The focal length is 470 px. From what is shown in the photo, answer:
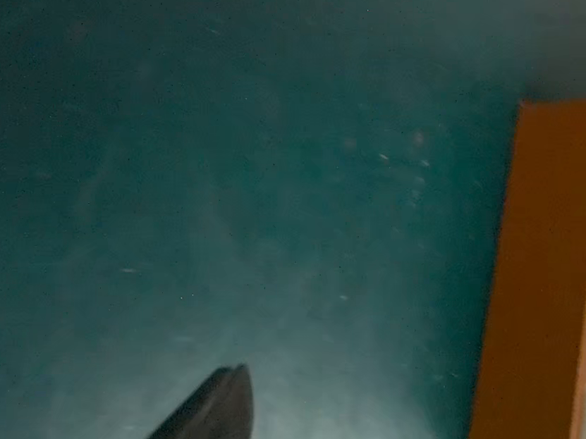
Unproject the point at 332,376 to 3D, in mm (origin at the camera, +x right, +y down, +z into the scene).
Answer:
(18, 56, 200)

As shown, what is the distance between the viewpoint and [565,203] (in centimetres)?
17.7

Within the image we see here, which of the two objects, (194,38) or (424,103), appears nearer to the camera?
(194,38)

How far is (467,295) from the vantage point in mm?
216

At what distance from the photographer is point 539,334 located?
18.6 centimetres

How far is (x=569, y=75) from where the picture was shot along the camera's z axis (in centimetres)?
22.3

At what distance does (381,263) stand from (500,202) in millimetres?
68

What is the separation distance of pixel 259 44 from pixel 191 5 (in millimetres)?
25

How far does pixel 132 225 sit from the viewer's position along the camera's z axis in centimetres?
17.3

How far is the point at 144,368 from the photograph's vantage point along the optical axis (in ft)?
0.592

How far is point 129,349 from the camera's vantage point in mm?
178

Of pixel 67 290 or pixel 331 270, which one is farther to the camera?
pixel 331 270

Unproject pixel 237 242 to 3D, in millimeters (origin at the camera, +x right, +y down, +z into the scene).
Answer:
(-17, 6, 184)

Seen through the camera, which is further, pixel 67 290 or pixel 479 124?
pixel 479 124

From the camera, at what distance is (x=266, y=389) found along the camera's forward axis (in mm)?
193

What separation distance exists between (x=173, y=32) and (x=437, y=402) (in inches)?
6.98

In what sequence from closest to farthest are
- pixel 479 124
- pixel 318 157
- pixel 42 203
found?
pixel 42 203
pixel 318 157
pixel 479 124

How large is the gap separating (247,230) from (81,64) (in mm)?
71

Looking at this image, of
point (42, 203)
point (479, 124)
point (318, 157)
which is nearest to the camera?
point (42, 203)

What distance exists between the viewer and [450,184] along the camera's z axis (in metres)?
0.207

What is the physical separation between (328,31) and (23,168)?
0.104m

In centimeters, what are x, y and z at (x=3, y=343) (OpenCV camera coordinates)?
(-7.7, 3.0, 16.9)
